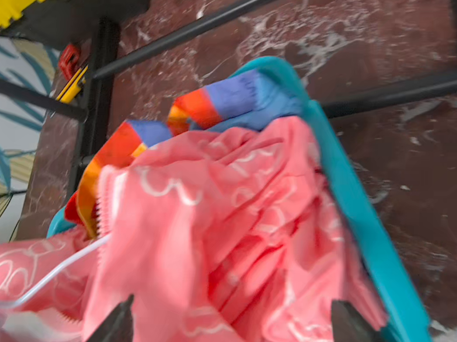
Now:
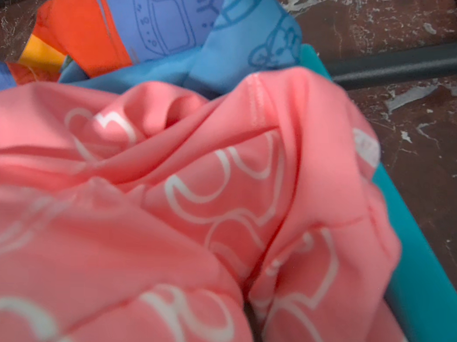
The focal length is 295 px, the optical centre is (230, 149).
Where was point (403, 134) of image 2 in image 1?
[413, 139]
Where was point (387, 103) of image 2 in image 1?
[401, 116]
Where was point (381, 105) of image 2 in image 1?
[396, 118]
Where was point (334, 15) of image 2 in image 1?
[361, 52]
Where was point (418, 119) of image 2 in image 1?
[425, 127]
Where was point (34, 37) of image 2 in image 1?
[173, 108]
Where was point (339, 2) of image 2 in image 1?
[364, 41]
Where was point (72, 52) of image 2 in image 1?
[193, 114]
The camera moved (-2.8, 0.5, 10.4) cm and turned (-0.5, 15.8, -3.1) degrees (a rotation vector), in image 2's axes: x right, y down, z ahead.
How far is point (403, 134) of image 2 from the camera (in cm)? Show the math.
Match in image 1: (413, 139)
Lens distortion: small
With the camera's turn undone = (413, 139) rotated by (0.5, -15.8, 3.1) degrees = (315, 144)
Parallax in x = 315 − 403 = -88 px
Pixels from centre = 315 − 230 = 85 px
Depth = (focal length × move right − pixels from centre × move ahead) ÷ parallax = (295 × (-2.8) − 85 × 10.4) ÷ (-88) = (-826 − 884) ÷ (-88) = -1710 ÷ (-88) = 19.4 cm
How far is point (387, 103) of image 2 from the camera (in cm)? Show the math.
Match in image 1: (401, 116)
Lens distortion: small
With the camera's turn undone = (401, 116) rotated by (0.5, -15.8, 3.1) degrees = (307, 123)
Parallax in x = 307 − 387 = -80 px
Pixels from centre = 307 − 230 = 77 px
Depth = (focal length × move right − pixels from centre × move ahead) ÷ parallax = (295 × (-2.8) − 77 × 10.4) ÷ (-80) = (-826 − 800.8) ÷ (-80) = -1626.8 ÷ (-80) = 20.3 cm
